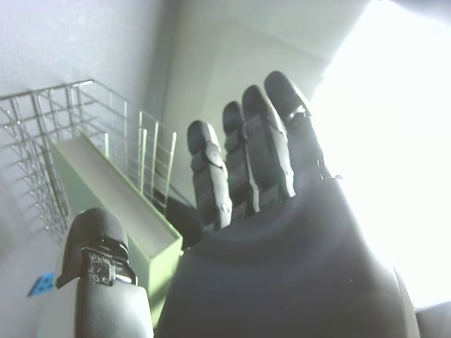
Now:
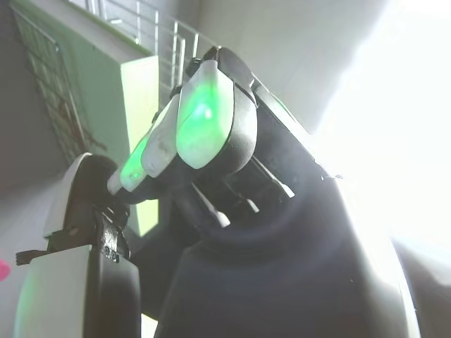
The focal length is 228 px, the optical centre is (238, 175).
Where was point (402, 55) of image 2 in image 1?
[331, 123]
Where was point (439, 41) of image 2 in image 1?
[358, 112]
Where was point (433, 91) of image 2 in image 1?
[360, 149]
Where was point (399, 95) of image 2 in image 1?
[334, 152]
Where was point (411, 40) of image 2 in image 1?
[337, 111]
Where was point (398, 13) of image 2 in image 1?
[324, 92]
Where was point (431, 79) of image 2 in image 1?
[357, 140]
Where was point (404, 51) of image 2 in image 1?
[332, 119]
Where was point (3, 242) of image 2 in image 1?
out of view
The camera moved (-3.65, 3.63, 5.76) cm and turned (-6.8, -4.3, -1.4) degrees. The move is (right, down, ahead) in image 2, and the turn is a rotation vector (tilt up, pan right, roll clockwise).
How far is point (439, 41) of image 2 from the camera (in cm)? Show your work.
Same point in image 1: (358, 112)
Lens distortion: too large to triangulate
Estimated depth ≈ 30.4 cm
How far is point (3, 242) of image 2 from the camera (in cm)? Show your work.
Same point in image 1: out of view, so can't triangulate
Estimated depth ≈ 29.7 cm
